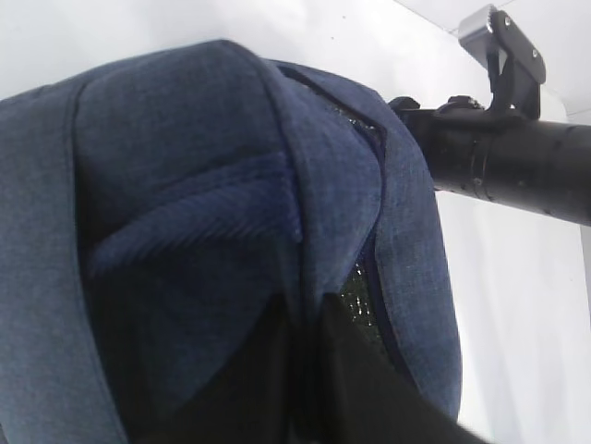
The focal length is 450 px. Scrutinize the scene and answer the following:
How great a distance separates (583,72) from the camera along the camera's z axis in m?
0.652

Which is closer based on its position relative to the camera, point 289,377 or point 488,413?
point 289,377

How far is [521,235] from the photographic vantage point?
0.601m

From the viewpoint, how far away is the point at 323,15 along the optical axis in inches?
17.18

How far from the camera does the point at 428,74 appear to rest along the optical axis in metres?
0.525

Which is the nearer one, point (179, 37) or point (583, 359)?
point (179, 37)

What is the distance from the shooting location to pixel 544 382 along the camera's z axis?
0.583 m

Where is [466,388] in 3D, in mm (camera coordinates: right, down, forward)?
(182, 193, 488)

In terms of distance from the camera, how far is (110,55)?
0.307 metres

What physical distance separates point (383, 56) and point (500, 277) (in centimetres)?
30.0

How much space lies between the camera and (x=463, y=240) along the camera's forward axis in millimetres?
520

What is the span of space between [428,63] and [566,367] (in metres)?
0.452

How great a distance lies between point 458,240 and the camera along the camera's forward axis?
0.515m

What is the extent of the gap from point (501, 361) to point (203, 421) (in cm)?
55.2

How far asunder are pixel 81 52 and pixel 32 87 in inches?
1.58

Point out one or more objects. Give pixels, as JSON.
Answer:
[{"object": "lunch bag", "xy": [184, 203]}]

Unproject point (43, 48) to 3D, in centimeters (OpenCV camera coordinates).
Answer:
(-15.6, -9.8, 28.4)

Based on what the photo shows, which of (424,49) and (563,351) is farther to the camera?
(563,351)
